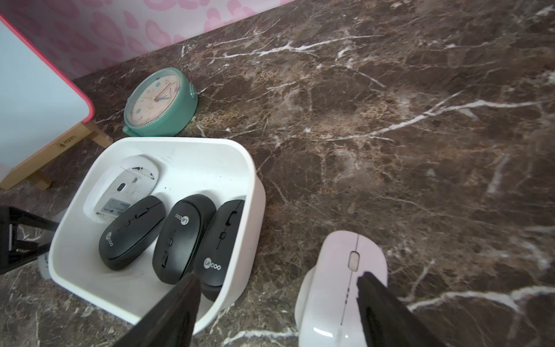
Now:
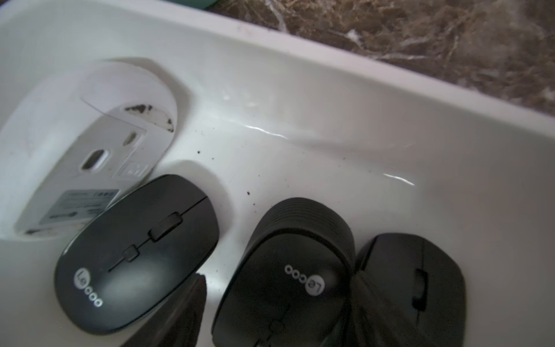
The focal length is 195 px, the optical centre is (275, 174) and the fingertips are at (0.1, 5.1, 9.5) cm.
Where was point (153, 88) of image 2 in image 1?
[145, 162]
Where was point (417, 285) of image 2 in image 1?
[231, 217]
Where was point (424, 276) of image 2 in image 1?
[235, 213]
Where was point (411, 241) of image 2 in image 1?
[236, 201]
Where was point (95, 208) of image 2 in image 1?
[120, 211]
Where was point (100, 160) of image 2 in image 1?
[123, 187]
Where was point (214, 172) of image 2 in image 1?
[169, 194]
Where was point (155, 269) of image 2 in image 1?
[135, 229]
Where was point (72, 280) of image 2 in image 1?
[105, 237]
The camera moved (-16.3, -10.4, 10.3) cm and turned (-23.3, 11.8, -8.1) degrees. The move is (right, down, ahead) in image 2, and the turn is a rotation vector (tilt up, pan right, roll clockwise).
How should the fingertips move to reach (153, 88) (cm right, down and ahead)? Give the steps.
Match in image 1: (145, 162)
Lens distortion: small
With the camera's turn undone = (145, 162) rotated by (23.3, -11.8, 8.1) degrees = (58, 33)
Disparity in x = 58 − 153 = -95 px
Pixels from centre = 58 − 275 = -217 px
Depth = (focal length × move right − pixels from centre × move ahead) / disparity = (195 × (-16.3) − (-217) × 10.3) / (-95) = (-3178.5 − (-2235.1)) / (-95) = -943.4 / (-95) = 9.9 cm
Right of the camera ≈ -6.2 cm
Down from the camera ≈ -4.1 cm
From the fingertips = (right, down, depth) − fingertips = (-6.2, -4.1, 9.9) − (0.1, 5.1, 9.5) = (-6.3, -9.2, 0.4) cm
Would closing now pinch that exact spot? no
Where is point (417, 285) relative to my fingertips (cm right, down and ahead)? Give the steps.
Match in image 1: (231, 217)
Lens distortion: small
With the camera's turn undone = (231, 217) rotated by (23.3, -11.8, 8.1) degrees = (185, 126)
Disparity in x = 185 − 417 = -232 px
Pixels from centre = 185 − 275 = -90 px
Depth = (focal length × move right − pixels from centre × move ahead) / disparity = (195 × (-16.3) − (-90) × 10.3) / (-232) = (-3178.5 − (-927)) / (-232) = -2251.5 / (-232) = 9.7 cm
Right of the camera ≈ 7.1 cm
Down from the camera ≈ 5.2 cm
From the fingertips = (right, down, depth) − fingertips = (7.1, 5.2, 9.7) − (0.1, 5.1, 9.5) = (7.0, 0.1, 0.2) cm
Would closing now pinch that exact spot? no
